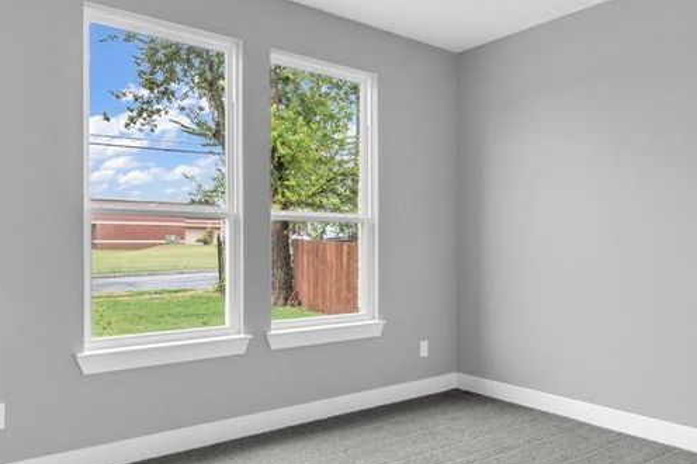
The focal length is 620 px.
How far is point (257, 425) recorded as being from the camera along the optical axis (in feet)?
12.2

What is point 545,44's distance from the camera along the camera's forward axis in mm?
4195

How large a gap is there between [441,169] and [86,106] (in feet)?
8.51

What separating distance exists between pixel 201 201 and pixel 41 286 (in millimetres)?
967

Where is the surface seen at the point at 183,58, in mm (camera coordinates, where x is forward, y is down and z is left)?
(3577, -988, 936)

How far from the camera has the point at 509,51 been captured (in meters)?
4.45

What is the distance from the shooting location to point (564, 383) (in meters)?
4.03

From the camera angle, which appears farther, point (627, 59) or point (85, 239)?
point (627, 59)

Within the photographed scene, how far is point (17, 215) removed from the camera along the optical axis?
295cm

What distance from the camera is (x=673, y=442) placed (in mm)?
3405

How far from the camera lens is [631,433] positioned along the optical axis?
361cm

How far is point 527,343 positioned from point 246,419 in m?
1.99

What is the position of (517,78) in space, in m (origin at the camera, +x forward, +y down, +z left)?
(4.39, -1.10, -1.22)

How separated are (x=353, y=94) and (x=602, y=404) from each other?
2648 millimetres

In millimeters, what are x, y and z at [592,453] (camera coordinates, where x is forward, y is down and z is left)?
(3288, 1211, -1335)

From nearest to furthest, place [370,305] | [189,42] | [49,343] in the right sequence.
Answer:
[49,343]
[189,42]
[370,305]

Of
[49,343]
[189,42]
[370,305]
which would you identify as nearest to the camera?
[49,343]

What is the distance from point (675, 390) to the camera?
344cm

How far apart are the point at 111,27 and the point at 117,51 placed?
0.41ft

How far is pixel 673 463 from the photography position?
3127 mm

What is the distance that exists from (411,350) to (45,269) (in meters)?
2.56

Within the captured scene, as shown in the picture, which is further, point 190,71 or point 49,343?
point 190,71

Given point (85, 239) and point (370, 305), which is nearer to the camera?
point (85, 239)
